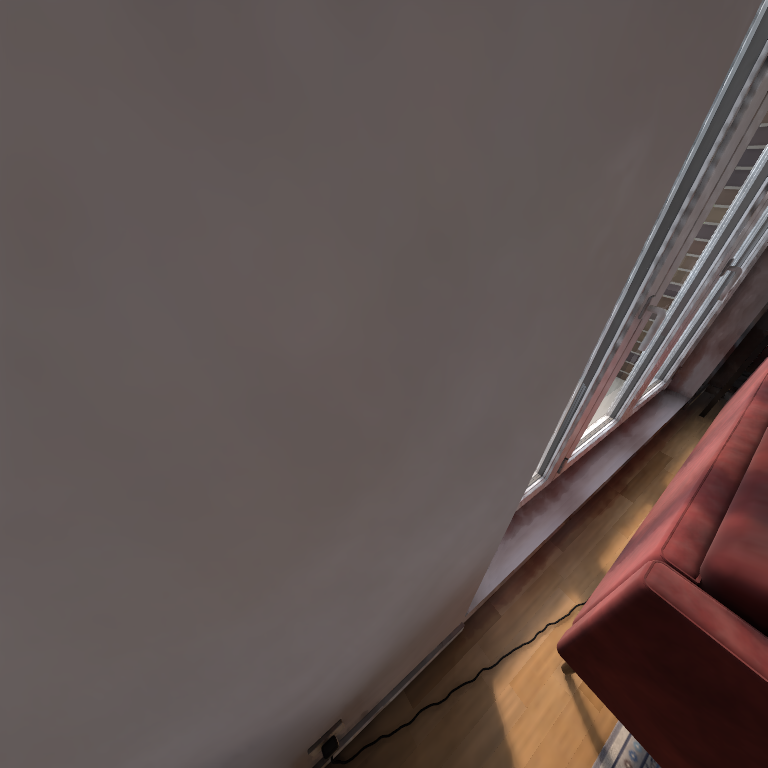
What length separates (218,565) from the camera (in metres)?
0.20

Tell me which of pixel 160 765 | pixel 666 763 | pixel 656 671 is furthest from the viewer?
pixel 666 763

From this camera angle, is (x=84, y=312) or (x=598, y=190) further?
(x=598, y=190)

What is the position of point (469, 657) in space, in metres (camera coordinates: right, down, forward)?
(0.296, 0.947, 1.030)

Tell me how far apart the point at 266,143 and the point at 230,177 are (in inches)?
0.68

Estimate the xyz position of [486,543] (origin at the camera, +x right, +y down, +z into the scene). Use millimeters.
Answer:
(218, 339, 633)

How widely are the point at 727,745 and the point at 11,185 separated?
1172 millimetres

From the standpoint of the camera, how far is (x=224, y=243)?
0.11 m

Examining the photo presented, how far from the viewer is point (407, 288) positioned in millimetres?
169

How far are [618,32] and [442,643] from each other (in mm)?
1375

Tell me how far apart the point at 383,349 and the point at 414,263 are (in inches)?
2.03

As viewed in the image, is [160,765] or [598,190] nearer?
[598,190]

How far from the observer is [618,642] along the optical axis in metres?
0.70

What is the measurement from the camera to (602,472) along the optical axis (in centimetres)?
153.0

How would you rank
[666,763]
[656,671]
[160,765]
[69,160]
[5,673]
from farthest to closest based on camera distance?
1. [666,763]
2. [656,671]
3. [160,765]
4. [5,673]
5. [69,160]

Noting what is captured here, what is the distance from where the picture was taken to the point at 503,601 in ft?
3.81

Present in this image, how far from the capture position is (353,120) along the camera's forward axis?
11.3 centimetres

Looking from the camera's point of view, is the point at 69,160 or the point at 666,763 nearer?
the point at 69,160

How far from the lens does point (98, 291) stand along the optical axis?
0.319ft

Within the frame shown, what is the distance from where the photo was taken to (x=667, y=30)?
0.18 metres

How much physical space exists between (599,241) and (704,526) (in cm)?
83.4

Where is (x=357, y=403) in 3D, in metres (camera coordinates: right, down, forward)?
(-0.017, 0.013, 0.193)

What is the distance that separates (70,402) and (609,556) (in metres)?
1.78
